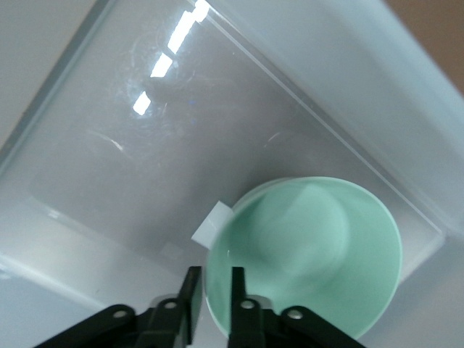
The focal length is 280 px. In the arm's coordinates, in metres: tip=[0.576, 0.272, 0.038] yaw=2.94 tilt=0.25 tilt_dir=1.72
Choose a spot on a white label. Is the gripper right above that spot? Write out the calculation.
White label: at (210, 224)
Going straight down, the gripper lands at: (216, 272)
Gap right in the picture: about -0.003 m
Gap up in the picture: about 0.013 m
Picture right, in the arm's axes = (cos(yaw), sin(yaw)) = (cos(2.94), sin(2.94)) = (-0.980, 0.200)
Picture up, in the arm's axes = (-sin(yaw), cos(yaw)) = (-0.200, -0.980)
Move = gap right * picture right + gap up * picture up = -0.003 * (-0.980, 0.200) + 0.013 * (-0.200, -0.980) = (0.000, -0.013) m
Target = tip + move = (0.576, 0.272) + (0.000, -0.013) = (0.576, 0.259) m
Distance to move = sqrt(0.000^2 + (-0.013)^2) = 0.013 m
Lined up (within 0.02 m)? 0.013 < 0.02, so yes
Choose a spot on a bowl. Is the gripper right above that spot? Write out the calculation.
Bowl: at (312, 253)
Going straight down, the gripper lands at: (216, 272)
Gap right in the picture: about 0.070 m
Gap up in the picture: about -0.008 m (measured parallel to the ground, though from here the point appears above the landing spot)
Picture right, in the arm's axes = (cos(yaw), sin(yaw)) = (cos(2.94), sin(2.94)) = (-0.980, 0.200)
Picture up, in the arm's axes = (-sin(yaw), cos(yaw)) = (-0.200, -0.980)
Move = gap right * picture right + gap up * picture up = 0.070 * (-0.980, 0.200) + (-0.008) * (-0.200, -0.980) = (-0.067, 0.022) m
Target = tip + move = (0.576, 0.272) + (-0.067, 0.022) = (0.509, 0.294) m
Distance to move = sqrt((-0.067)^2 + 0.022^2) = 0.071 m
Lined up (within 0.02 m)? 0.071 >= 0.02, so no
